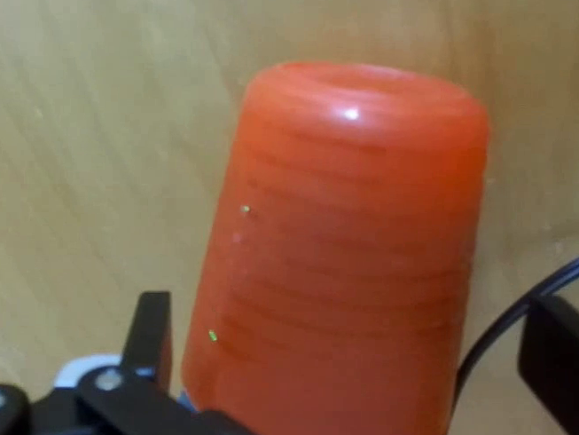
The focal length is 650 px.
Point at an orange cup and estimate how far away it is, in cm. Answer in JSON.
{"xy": [327, 317], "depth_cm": 14.4}
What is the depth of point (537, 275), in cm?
19.4
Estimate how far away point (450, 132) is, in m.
0.14
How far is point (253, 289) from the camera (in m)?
0.15
